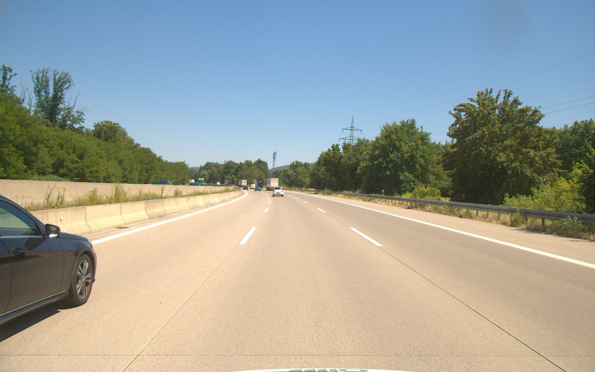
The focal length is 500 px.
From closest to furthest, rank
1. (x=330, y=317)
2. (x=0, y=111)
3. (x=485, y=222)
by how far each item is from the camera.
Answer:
(x=330, y=317) < (x=485, y=222) < (x=0, y=111)

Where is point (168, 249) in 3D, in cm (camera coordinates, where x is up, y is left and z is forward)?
(-155, 328, 1230)

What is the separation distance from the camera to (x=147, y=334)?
518 centimetres

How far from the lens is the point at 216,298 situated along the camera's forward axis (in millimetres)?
6948

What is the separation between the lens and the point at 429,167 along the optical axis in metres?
66.5

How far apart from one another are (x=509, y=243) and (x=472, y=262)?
13.8 ft

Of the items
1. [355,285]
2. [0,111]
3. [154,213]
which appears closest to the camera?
[355,285]

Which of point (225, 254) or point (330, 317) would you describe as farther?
point (225, 254)

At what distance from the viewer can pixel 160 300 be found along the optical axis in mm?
6791

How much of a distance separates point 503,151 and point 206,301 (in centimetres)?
3180

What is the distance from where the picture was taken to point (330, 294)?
7138 millimetres

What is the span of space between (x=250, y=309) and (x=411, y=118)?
66594 mm

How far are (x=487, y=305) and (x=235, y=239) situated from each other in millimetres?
9283

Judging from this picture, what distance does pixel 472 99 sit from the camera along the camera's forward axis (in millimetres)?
37602

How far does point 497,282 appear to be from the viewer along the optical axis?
8196 mm

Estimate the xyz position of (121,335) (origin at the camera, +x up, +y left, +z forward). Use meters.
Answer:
(-1.49, 1.86, 5.13)

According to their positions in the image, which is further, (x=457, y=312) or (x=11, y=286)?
(x=457, y=312)

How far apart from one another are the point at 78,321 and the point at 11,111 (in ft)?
201

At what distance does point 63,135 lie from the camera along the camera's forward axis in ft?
254

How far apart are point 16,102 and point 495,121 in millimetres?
55329

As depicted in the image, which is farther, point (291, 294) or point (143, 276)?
point (143, 276)

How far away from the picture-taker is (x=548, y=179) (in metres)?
34.7

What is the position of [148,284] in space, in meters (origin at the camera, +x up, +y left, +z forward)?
(-1.52, 2.42, 7.86)
